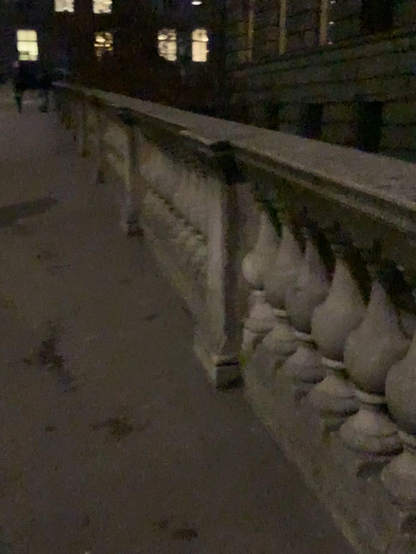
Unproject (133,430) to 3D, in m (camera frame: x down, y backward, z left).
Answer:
(0.60, -2.66, 0.29)

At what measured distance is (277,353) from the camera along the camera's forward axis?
2624 millimetres

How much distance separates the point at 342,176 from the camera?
1.76 meters

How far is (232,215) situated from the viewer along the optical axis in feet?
9.43

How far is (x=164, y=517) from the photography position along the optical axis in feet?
6.95

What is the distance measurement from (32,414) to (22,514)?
2.28 feet

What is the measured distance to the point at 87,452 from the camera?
8.21ft

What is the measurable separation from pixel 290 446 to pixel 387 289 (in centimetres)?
80

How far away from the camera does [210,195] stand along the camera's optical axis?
2921 mm

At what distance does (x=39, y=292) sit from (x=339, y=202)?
293 centimetres

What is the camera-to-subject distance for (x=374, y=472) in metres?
1.91

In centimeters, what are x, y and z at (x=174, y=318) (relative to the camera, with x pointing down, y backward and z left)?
(23, -383, 18)

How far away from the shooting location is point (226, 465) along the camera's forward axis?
2.40 m

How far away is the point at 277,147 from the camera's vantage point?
87.9 inches

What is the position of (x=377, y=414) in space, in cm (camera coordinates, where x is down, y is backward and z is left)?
(38, -189, -47)
